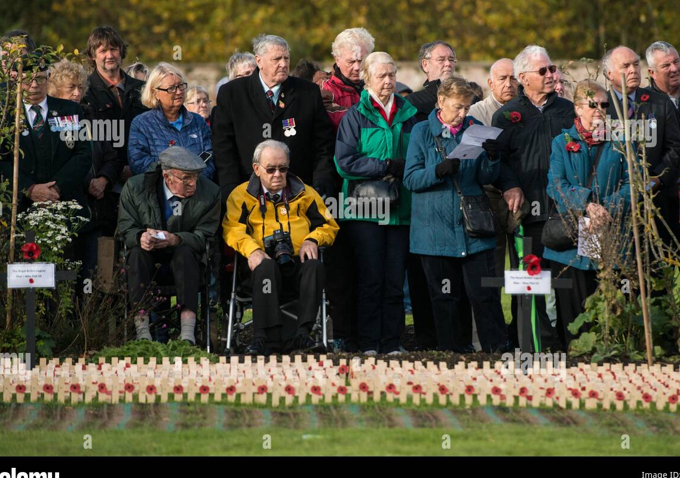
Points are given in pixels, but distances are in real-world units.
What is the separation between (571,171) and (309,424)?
3.58 m

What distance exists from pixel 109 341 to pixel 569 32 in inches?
1099

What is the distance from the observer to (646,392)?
938 centimetres

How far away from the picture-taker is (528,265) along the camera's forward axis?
32.0 feet

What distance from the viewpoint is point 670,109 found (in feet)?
37.5

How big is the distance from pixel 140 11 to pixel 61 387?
35.3 metres

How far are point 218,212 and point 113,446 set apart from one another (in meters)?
3.78

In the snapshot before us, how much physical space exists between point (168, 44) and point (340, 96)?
102 ft

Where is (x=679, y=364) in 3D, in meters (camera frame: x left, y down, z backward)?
(-2.63, 0.97, -10.77)

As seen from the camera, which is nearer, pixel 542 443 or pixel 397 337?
pixel 542 443

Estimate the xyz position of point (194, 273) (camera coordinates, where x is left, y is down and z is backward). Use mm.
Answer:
(1185, 277, -11360)

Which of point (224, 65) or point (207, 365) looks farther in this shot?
point (224, 65)

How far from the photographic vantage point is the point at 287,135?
11.9 metres

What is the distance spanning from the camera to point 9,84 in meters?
11.0

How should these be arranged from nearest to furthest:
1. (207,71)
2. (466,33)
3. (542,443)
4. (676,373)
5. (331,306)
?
(542,443) → (676,373) → (331,306) → (207,71) → (466,33)

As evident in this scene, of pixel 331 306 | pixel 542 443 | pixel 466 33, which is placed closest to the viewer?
pixel 542 443

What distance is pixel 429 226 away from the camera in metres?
11.2

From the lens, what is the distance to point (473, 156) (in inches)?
430

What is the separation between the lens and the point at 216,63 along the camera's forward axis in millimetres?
36192

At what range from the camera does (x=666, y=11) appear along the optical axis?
118 feet

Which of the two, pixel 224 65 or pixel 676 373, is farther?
pixel 224 65

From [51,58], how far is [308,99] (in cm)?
216
